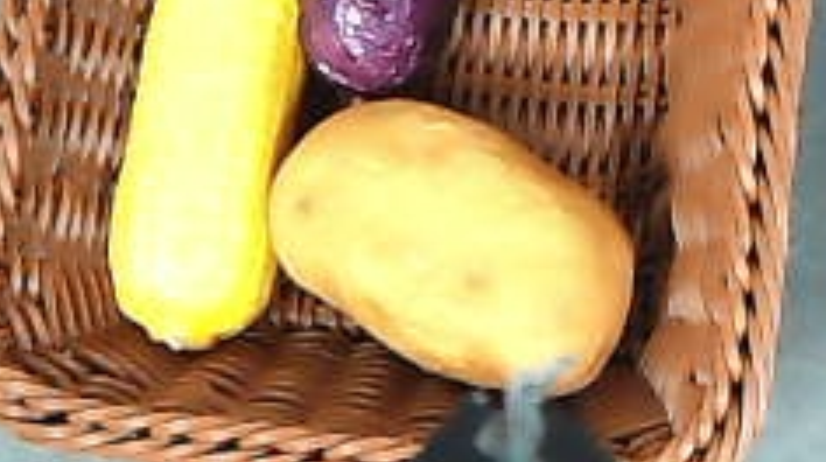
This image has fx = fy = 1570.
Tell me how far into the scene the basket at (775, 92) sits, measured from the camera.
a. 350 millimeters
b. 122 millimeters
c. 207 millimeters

a

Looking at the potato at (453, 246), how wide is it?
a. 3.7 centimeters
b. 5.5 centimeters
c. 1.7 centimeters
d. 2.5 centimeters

b

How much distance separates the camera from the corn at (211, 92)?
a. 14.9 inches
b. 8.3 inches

a

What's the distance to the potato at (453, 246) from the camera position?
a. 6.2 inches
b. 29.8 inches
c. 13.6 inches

c

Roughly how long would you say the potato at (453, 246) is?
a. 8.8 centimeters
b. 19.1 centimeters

a

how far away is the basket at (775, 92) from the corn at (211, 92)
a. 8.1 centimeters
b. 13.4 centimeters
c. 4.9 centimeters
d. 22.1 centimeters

b

